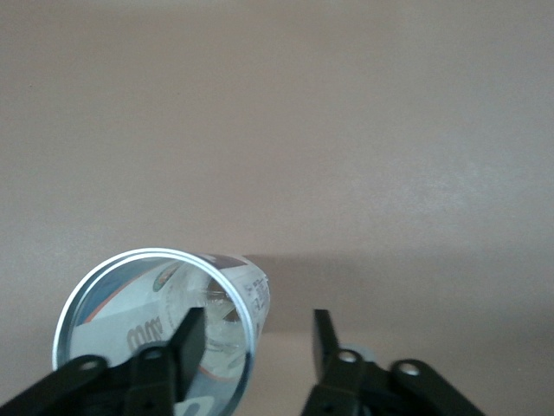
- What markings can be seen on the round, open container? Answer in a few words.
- Printed lettering and coloured graphics
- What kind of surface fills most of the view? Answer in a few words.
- A plain, beige-grey surface
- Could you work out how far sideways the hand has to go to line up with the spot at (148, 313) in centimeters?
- left by 7.1 centimetres
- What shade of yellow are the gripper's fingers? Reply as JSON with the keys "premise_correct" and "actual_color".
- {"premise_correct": false, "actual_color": "black"}
